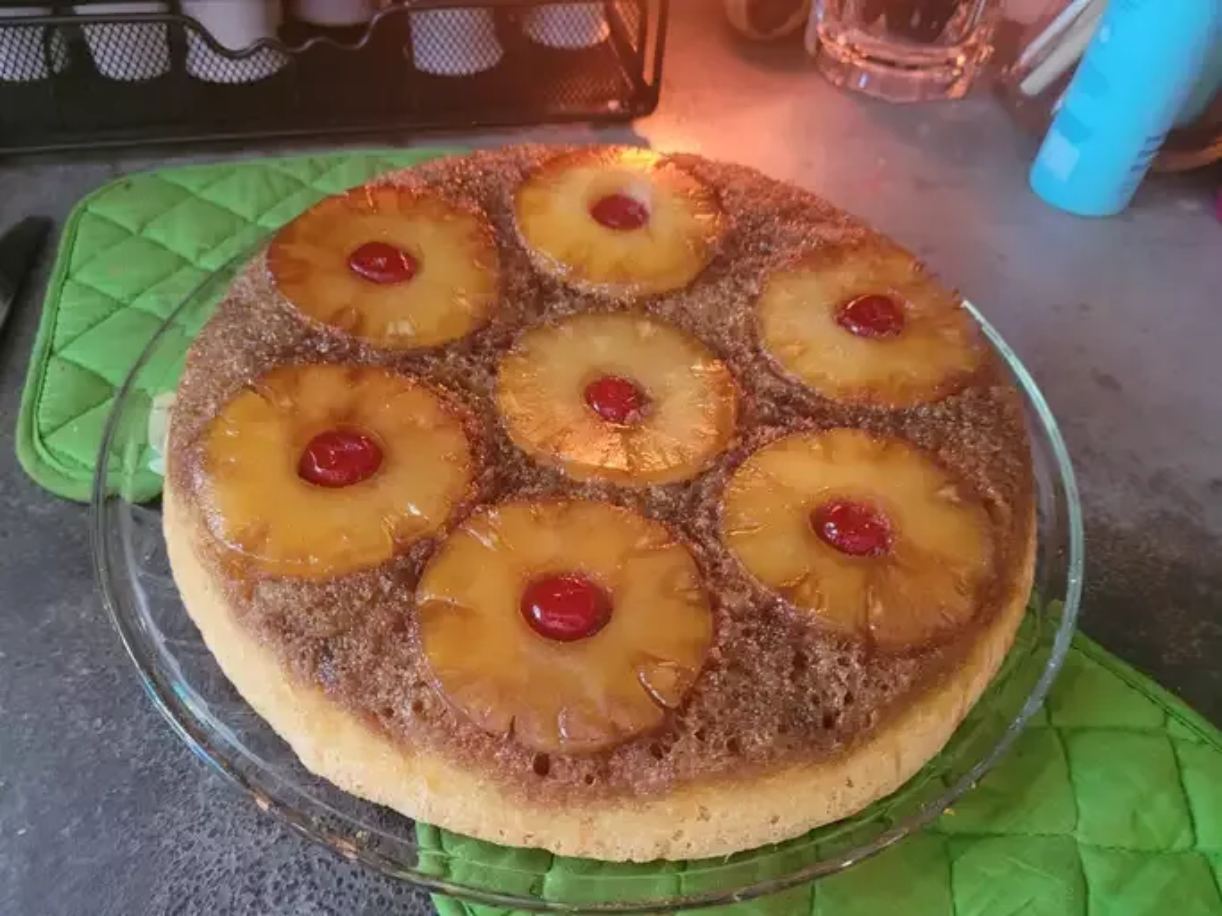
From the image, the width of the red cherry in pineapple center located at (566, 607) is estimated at 1 inch.
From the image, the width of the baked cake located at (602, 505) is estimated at 9 inches.
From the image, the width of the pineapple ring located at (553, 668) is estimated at 3 inches.
